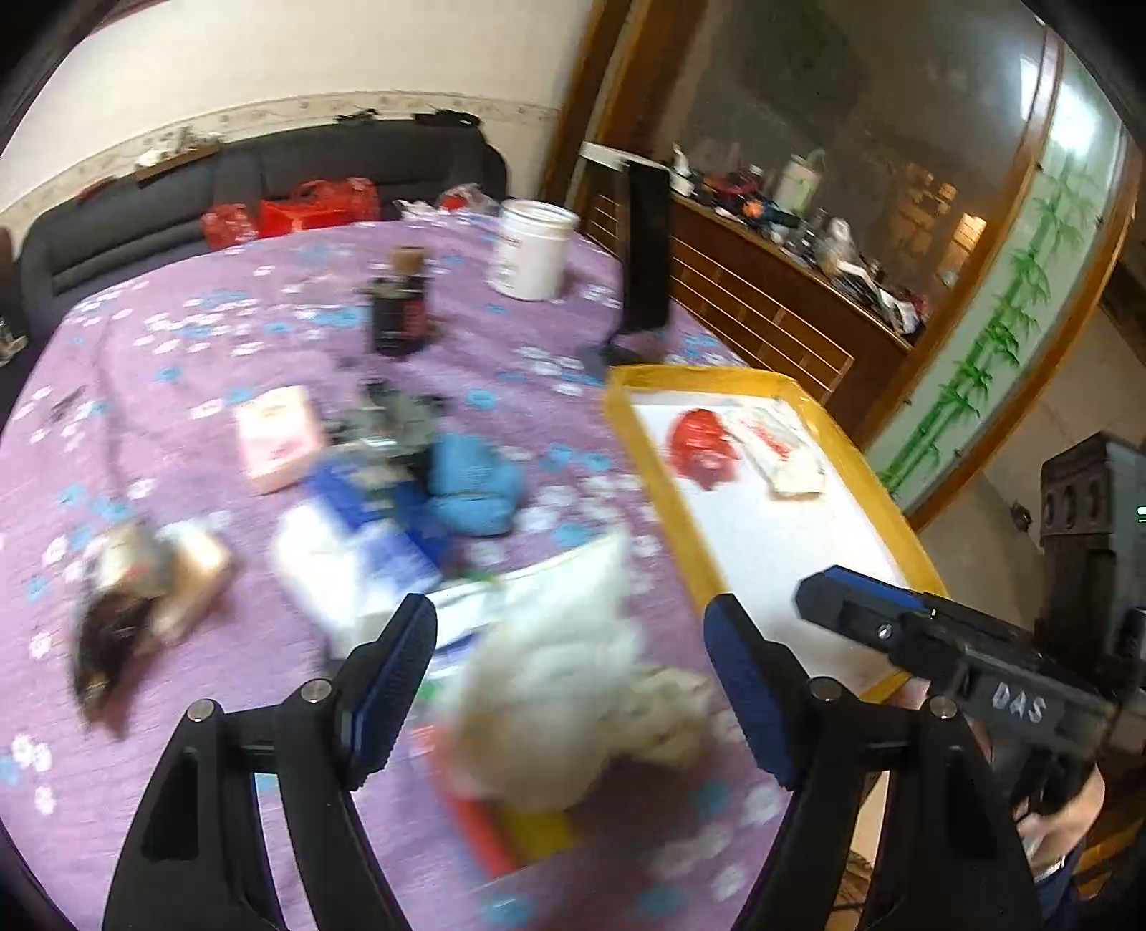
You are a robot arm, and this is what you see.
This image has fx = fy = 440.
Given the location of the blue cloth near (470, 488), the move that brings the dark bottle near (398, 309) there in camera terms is 8.6 centimetres right, 14.7 centimetres down and 7.9 centimetres back.
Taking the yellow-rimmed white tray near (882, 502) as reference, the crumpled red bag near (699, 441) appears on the left side in the photo.
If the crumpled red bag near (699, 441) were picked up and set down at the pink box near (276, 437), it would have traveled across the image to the left.
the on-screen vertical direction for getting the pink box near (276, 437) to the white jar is up
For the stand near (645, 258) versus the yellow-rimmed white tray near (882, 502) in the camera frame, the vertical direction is up.
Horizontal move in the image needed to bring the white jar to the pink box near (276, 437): left.
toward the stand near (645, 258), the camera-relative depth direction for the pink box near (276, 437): farther
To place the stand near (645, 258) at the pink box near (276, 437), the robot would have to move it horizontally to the left in the image.
